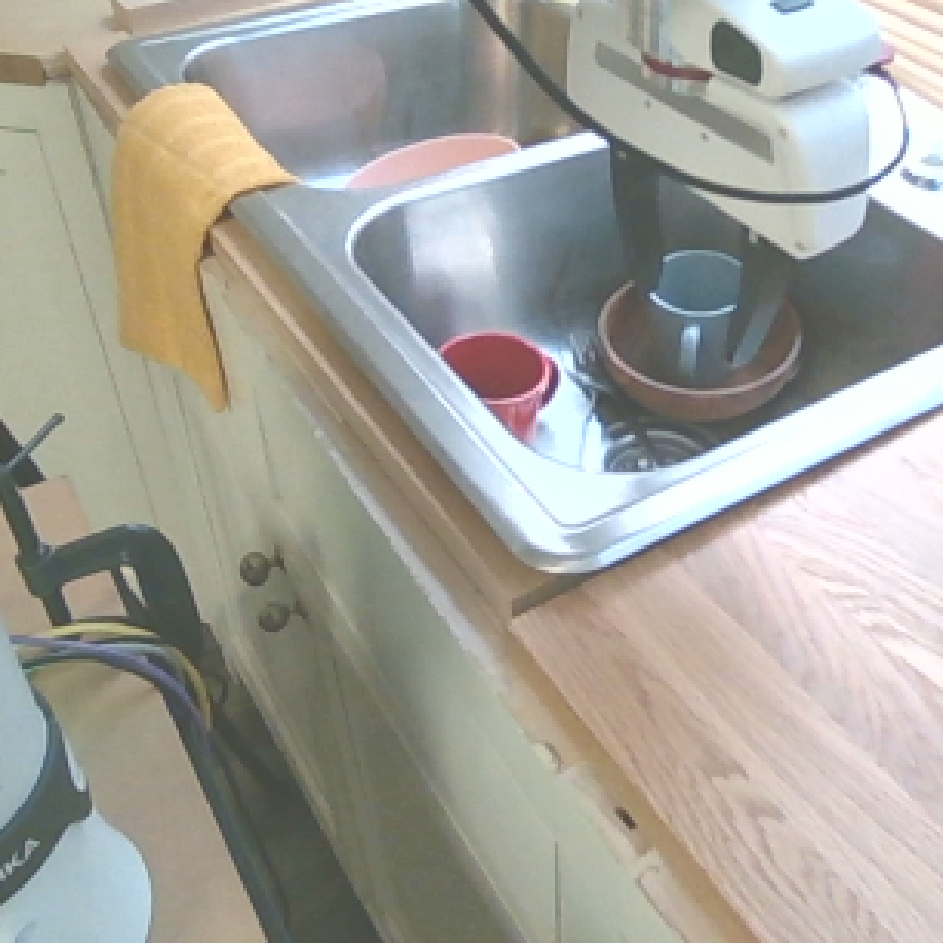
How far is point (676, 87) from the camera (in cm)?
59.9
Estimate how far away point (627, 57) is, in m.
0.62
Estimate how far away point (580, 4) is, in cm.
63.9
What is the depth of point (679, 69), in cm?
57.0
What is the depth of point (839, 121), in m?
0.53
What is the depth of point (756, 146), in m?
0.56
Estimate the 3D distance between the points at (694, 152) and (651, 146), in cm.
3.6
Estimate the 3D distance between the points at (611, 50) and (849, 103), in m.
0.15
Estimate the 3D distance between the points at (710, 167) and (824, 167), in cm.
7.7
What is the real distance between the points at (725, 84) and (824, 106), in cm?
4.6
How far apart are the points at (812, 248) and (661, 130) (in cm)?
11.1
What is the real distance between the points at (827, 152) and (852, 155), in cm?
1.5
